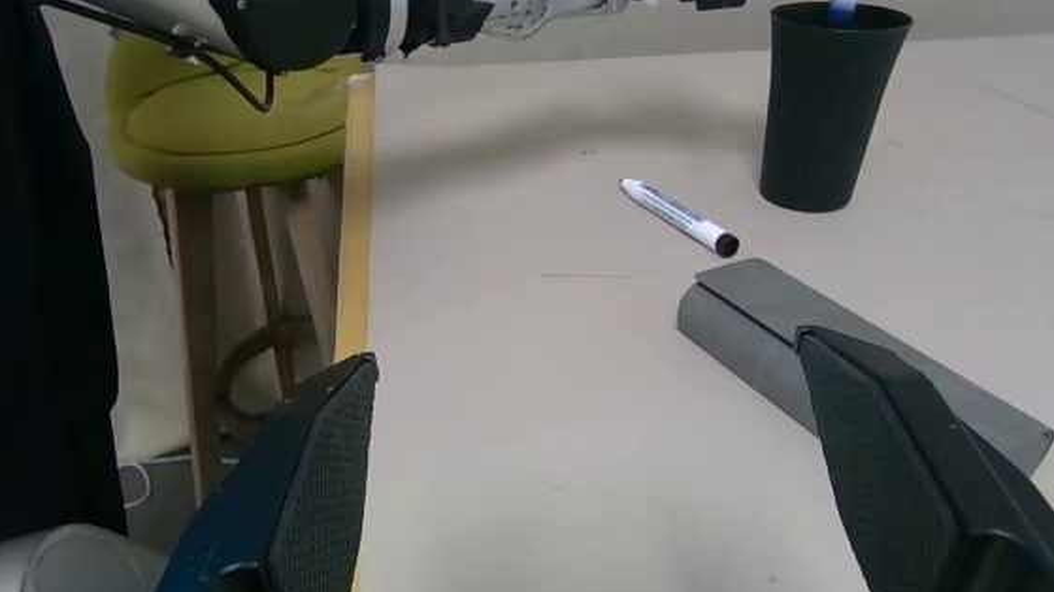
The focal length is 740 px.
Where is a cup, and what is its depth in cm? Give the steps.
Pixel: (832, 66)
Opposite edges: (828, 209), (841, 23)
Size in pixels = √((841 − 828)² + (209 − 23)²) = 186 px
Physical size ≈ 11.9 cm
Depth = focal length × physical size / size in pixels = 740 × 11.9 / 186 = 47.3 cm
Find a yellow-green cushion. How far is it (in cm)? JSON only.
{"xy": [187, 132], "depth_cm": 83.5}
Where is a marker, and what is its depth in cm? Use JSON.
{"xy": [694, 225], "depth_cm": 45.7}
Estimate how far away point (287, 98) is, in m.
0.86
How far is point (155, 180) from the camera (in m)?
0.85
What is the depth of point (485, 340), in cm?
37.8
